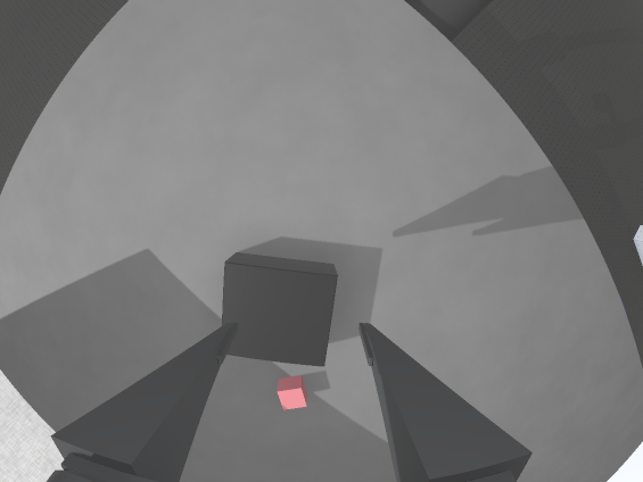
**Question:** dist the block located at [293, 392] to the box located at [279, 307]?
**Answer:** 93mm.

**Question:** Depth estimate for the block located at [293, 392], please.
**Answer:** 265mm.

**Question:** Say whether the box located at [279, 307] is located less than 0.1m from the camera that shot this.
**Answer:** Nope.

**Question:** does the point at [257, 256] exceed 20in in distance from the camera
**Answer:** Nope.

